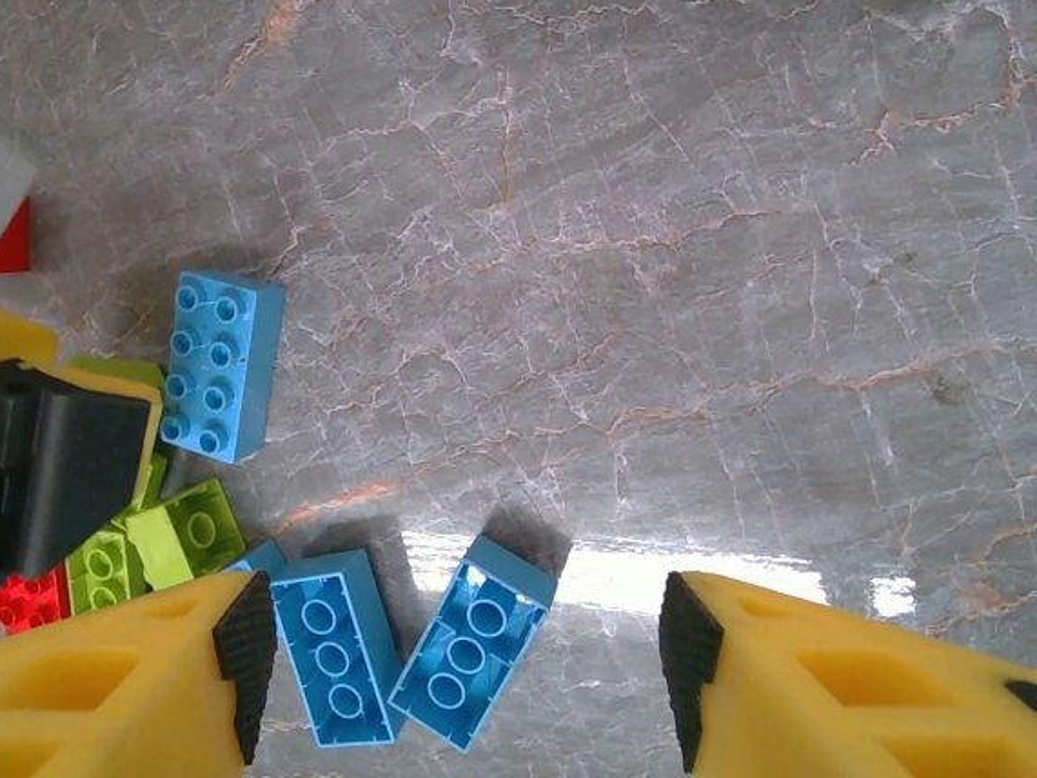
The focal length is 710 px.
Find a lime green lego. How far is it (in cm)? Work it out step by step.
Position in the image: (187, 537)
Opposite edges: (140, 555), (234, 516)
Span in pixels = √((234 − 140)² + (555 − 516)²) = 102 px
True span ≈ 3.6 cm
Depth = focal length × true span / span in pixels = 710 × 3.6 / 102 = 25.1 cm
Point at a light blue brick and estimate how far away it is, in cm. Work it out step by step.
Position in the image: (329, 606)
Opposite edges: (313, 558), (370, 744)
Span in pixels = √((370 − 313)² + (744 − 558)²) = 195 px
True span ≈ 6.8 cm
Depth = focal length × true span / span in pixels = 710 × 6.8 / 195 = 24.8 cm
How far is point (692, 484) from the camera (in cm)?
22.5
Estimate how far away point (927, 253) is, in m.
0.197
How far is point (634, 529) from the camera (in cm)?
23.2
